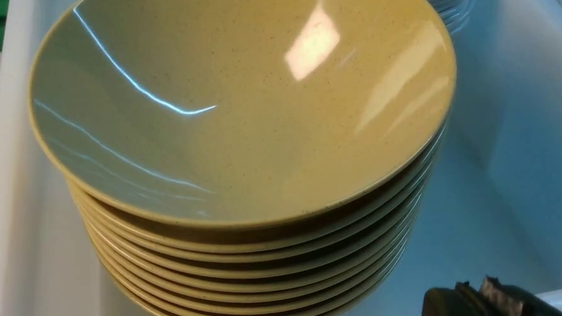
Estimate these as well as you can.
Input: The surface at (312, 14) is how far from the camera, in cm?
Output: 37.6 centimeters
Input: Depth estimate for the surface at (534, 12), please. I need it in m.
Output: 0.420 meters
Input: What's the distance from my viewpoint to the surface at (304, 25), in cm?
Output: 37.9 centimeters
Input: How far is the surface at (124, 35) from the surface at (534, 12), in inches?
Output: 11.2 inches
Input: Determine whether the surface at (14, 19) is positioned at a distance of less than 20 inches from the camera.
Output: yep
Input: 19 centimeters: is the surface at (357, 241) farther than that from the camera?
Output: yep
